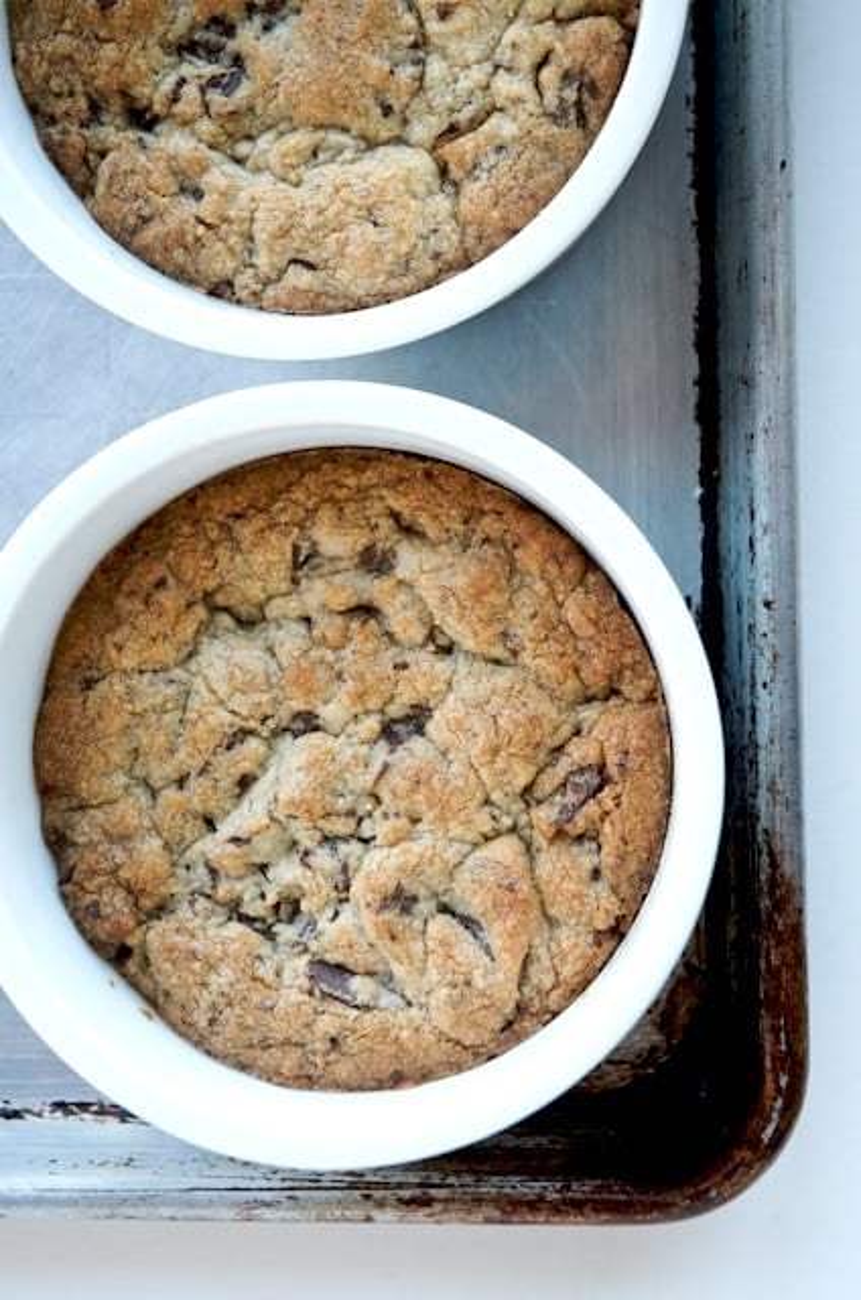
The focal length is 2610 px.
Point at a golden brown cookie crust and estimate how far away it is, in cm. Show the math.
Pixel: (352, 766)
Opposite edges: (169, 510), (535, 1028)
Span in pixels = sqrt((535 - 169)^2 + (1028 - 510)^2) = 634 px
True span: about 9.1 cm
Distance = focal length * true span / span in pixels = 2610 * 9.1 / 634 = 37.5 cm
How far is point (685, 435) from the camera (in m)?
0.40
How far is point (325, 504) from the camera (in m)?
0.38
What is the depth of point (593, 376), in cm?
40.0
